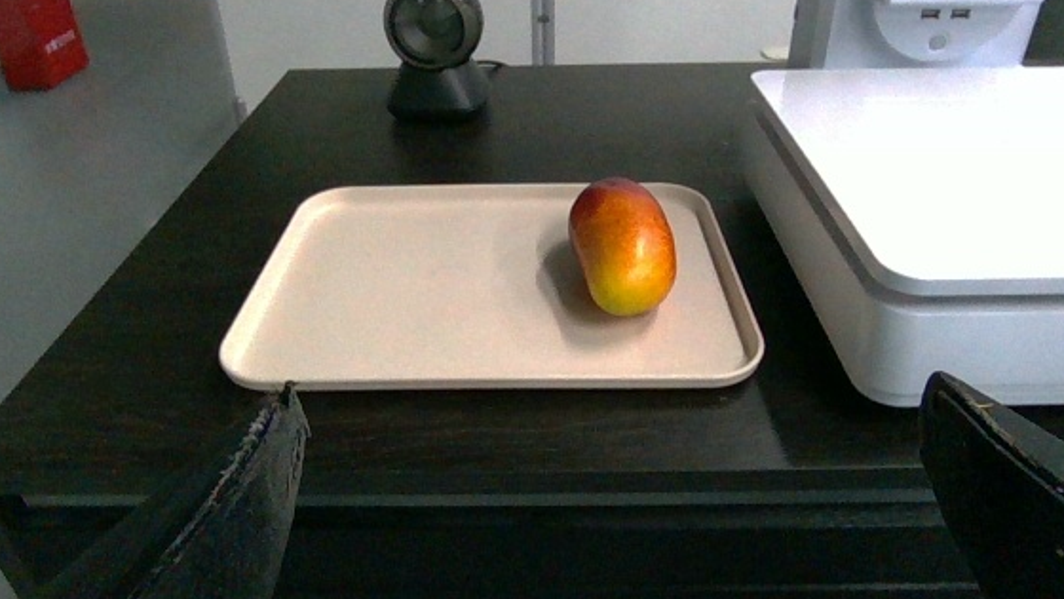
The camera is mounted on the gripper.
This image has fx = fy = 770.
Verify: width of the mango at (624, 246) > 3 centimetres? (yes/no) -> yes
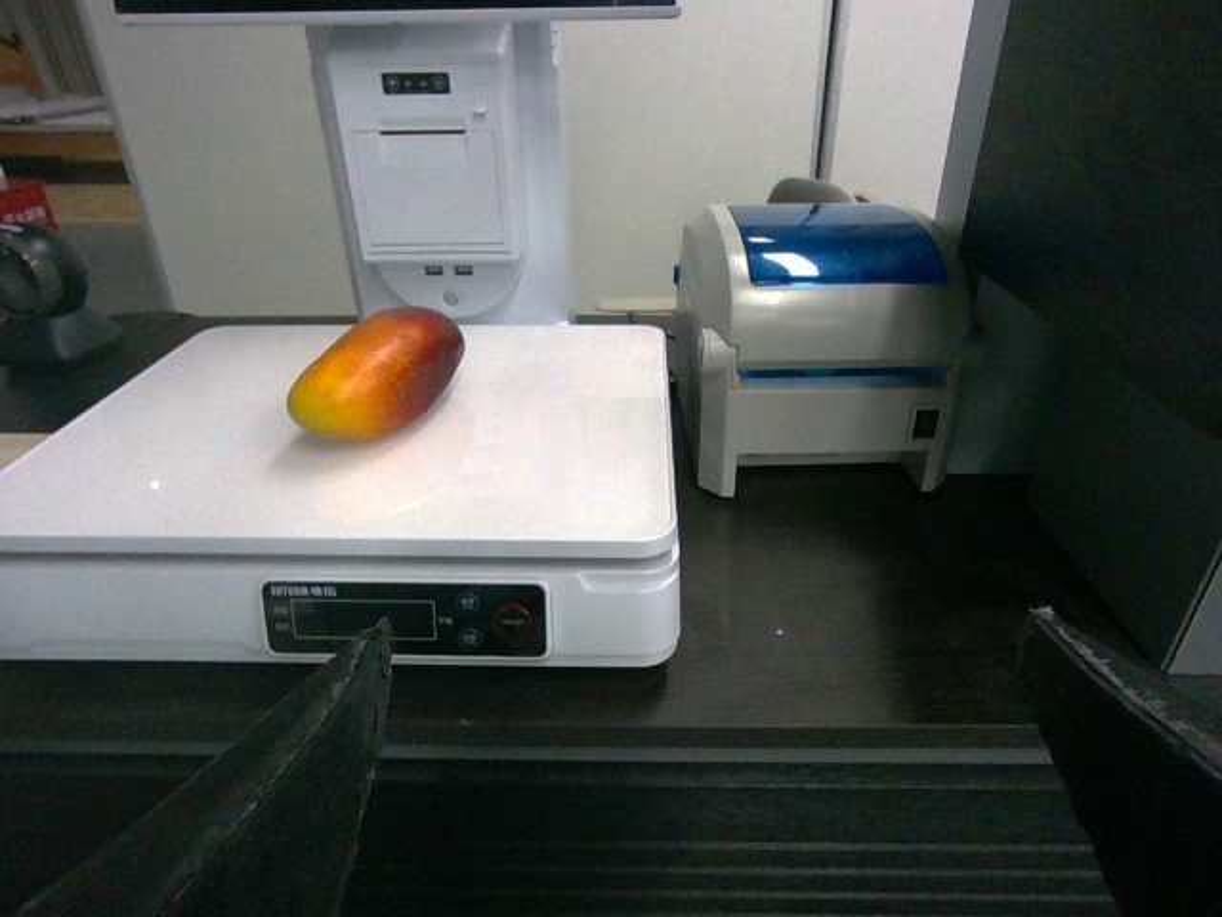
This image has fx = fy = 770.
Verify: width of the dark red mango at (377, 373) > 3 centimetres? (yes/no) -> yes
